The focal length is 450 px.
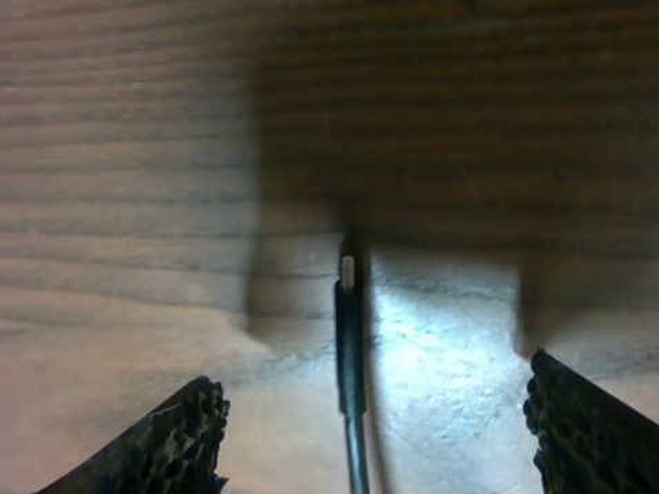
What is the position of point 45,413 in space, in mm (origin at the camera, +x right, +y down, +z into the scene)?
(-87, 51, 143)

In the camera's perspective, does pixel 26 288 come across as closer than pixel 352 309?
No

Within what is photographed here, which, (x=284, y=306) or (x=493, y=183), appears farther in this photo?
(x=284, y=306)

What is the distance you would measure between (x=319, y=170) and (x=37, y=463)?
0.141m

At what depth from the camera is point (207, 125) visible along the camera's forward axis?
0.096 m

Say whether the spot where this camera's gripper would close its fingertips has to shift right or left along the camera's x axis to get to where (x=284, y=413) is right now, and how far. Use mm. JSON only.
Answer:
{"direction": "left", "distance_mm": 18}

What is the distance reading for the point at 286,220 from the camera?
10.0 cm

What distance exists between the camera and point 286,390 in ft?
0.390

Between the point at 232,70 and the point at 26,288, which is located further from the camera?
the point at 26,288

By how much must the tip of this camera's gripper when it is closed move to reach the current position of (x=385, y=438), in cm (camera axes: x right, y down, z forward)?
(0.9, 1.7, 2.4)

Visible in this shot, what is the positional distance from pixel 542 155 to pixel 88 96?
0.096 meters

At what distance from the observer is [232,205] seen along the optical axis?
0.334ft

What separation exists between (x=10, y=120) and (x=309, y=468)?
11.7cm

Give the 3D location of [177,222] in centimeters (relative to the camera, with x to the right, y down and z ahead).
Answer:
(-3.5, -0.6, 10.7)

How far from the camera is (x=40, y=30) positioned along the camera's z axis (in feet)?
0.316

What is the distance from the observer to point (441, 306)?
100mm

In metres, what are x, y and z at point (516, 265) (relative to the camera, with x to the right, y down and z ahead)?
(0.040, 0.004, 0.093)

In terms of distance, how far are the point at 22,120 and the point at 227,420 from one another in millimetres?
90

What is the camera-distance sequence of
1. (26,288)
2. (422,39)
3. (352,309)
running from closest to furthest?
(422,39) → (352,309) → (26,288)

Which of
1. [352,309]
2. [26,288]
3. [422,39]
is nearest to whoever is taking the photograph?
[422,39]

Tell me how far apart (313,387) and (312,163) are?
59mm

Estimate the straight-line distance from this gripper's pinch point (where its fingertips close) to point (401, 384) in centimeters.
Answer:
2.0

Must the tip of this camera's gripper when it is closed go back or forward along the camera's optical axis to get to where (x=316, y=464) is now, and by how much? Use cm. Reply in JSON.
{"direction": "forward", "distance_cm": 3.2}

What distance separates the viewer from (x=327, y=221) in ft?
0.323

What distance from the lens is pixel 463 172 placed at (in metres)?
0.088

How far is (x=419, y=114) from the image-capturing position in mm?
86

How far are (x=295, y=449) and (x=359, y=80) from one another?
9.9 cm
